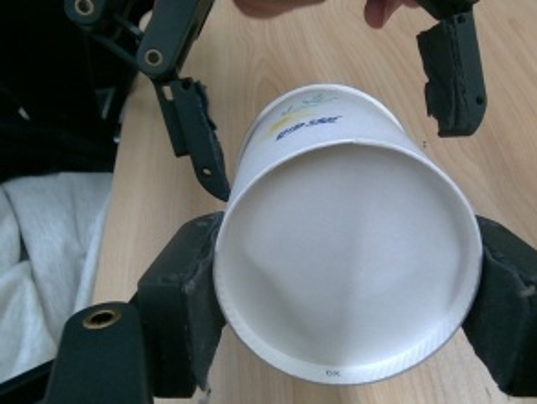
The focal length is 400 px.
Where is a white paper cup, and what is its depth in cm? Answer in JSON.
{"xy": [347, 258], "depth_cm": 7.9}
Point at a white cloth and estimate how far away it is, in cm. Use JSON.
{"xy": [10, 235], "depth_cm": 27.2}
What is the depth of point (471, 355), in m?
0.20
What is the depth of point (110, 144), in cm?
33.9
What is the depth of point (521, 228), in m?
0.23
